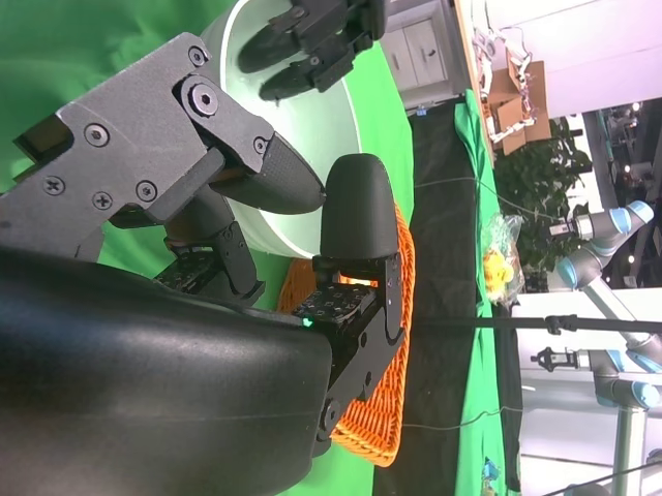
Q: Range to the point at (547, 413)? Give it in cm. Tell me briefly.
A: Relative to the camera, the point at (547, 413) sits at a depth of 169.9 cm.
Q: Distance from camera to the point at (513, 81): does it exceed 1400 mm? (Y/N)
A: Y
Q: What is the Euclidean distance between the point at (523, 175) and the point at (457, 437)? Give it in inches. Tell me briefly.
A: The point at (523, 175) and the point at (457, 437) are 152.3 in apart.
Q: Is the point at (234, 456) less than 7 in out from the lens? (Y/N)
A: Y
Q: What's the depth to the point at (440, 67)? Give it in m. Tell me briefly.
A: From the lens, the point at (440, 67) is about 2.061 m away.
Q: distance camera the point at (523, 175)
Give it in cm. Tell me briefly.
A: The point at (523, 175) has a depth from the camera of 411.4 cm.
